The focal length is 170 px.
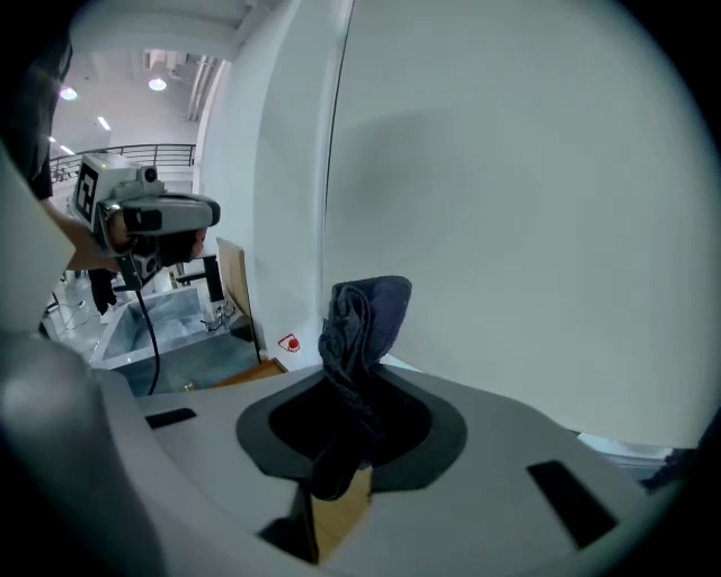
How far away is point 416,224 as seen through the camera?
353 mm

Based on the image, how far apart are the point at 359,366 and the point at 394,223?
0.360 metres

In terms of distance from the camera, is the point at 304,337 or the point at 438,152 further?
the point at 304,337

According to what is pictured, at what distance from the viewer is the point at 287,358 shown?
53.8 cm

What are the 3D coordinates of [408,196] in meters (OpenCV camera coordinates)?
(0.113, -0.198, 0.351)

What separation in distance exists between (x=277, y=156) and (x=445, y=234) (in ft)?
1.584

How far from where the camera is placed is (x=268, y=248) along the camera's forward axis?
449mm

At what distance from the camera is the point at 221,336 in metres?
0.386

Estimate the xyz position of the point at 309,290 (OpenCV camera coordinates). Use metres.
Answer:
(-0.181, 0.022, 0.609)

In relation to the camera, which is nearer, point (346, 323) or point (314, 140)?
point (346, 323)

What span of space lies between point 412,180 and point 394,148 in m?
0.103

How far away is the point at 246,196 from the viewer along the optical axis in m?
0.403

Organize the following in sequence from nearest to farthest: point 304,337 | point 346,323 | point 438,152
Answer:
point 346,323, point 438,152, point 304,337

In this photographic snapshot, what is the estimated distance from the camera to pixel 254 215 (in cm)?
38.9

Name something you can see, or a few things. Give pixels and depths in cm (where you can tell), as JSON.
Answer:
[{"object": "pale wall", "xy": [528, 192]}, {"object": "cloth", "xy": [363, 327], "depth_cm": 9.7}]

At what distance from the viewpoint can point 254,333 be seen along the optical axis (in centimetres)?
49.7

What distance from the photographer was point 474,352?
1.025 feet

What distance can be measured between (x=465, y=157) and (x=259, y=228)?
514 mm
